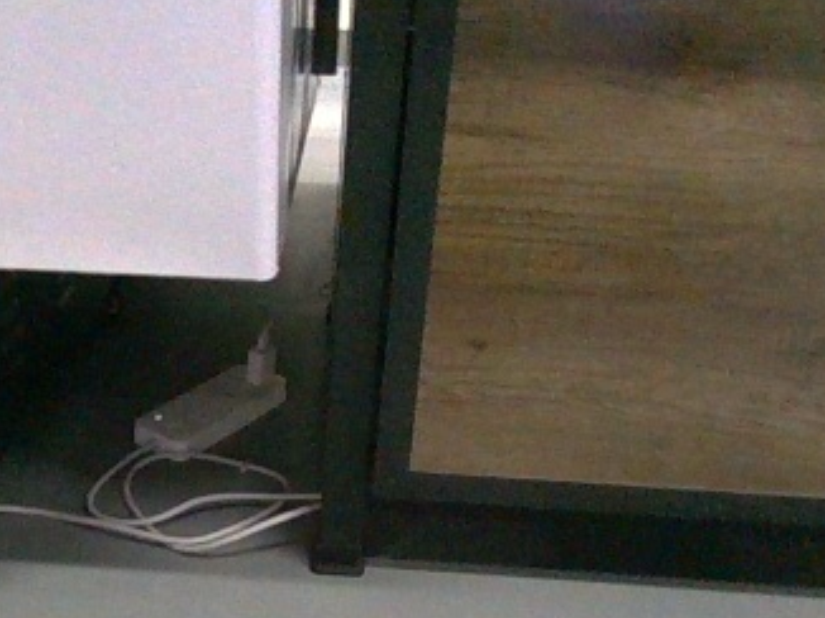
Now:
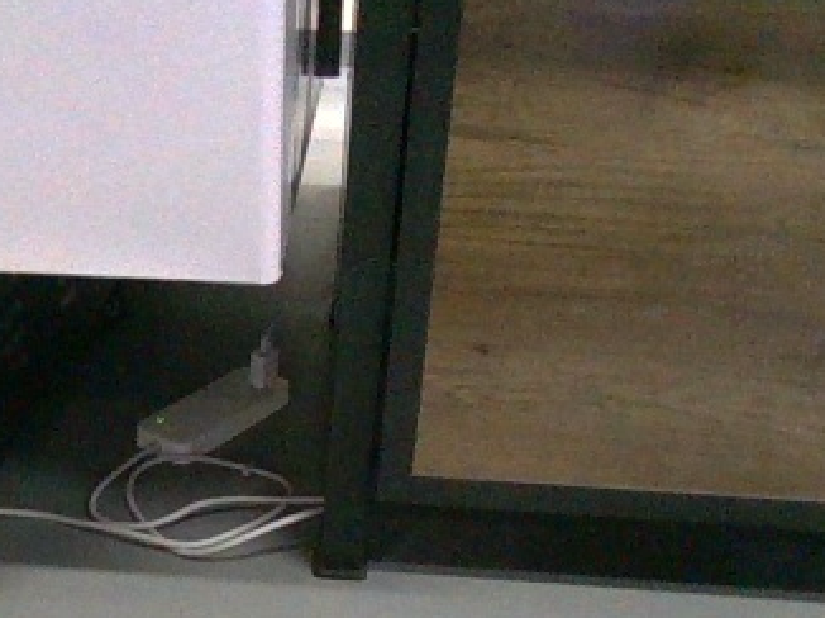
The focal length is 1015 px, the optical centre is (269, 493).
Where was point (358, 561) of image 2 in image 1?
[355, 557]
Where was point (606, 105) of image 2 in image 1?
[602, 101]
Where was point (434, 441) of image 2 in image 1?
[430, 438]
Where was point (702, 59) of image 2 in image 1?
[698, 56]
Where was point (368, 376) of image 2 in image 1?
[366, 372]
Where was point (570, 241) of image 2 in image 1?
[567, 238]
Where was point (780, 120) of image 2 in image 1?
[776, 116]
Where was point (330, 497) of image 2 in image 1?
[327, 494]
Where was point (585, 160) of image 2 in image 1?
[582, 157]
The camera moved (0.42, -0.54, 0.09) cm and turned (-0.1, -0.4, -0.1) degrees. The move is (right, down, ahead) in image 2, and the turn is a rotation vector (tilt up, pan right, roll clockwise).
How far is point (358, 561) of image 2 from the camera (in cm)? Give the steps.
Same point in image 1: (355, 557)
Lens distortion: small
Corrected for the turn = (355, 557) rotated by (0.1, 0.4, 0.1) degrees = (362, 555)
Parallax in y = 555 − 561 = -6 px, too small to triangulate
Depth ≈ 99.4 cm
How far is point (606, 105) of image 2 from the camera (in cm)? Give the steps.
Same point in image 1: (602, 101)
Lens distortion: small
Corrected for the turn = (602, 101) rotated by (0.1, 0.4, 0.1) degrees = (611, 99)
Parallax in y = 99 − 105 = -6 px, too small to triangulate
Depth ≈ 80.3 cm
